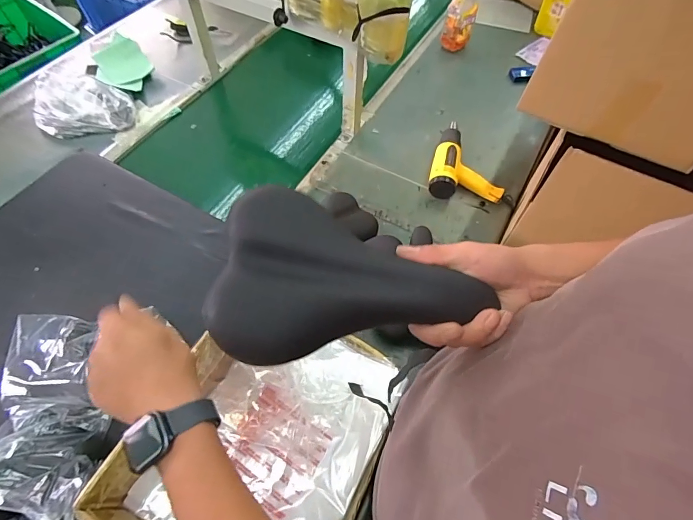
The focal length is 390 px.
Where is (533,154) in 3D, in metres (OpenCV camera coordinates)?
(0.551, -0.313, 1.138)

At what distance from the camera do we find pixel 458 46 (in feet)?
4.398

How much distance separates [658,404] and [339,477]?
0.568 meters

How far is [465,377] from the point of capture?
35.3 centimetres

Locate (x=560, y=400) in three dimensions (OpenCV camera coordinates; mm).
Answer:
(123, 81, 222)

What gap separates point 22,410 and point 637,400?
0.906 meters

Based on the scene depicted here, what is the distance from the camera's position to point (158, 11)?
1.443 meters

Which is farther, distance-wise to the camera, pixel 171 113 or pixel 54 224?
pixel 171 113

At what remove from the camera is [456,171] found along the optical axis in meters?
1.004

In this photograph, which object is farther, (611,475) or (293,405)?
(293,405)

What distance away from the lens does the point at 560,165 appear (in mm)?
688

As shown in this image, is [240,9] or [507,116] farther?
[507,116]

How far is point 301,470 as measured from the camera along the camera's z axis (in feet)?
2.126

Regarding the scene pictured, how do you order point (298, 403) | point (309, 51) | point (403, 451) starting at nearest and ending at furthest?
1. point (403, 451)
2. point (298, 403)
3. point (309, 51)

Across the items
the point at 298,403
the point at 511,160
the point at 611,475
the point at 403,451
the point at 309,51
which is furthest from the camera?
the point at 309,51

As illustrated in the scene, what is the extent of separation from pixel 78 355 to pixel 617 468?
0.799 metres

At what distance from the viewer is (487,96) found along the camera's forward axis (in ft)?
4.099

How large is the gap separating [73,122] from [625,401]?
1413 millimetres

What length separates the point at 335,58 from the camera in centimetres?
141.8

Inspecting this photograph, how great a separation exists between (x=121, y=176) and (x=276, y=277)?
87.6 cm

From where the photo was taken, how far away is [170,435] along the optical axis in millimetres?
323

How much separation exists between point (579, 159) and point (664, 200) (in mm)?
145

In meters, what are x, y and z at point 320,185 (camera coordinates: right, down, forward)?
(-0.071, -0.204, 1.052)
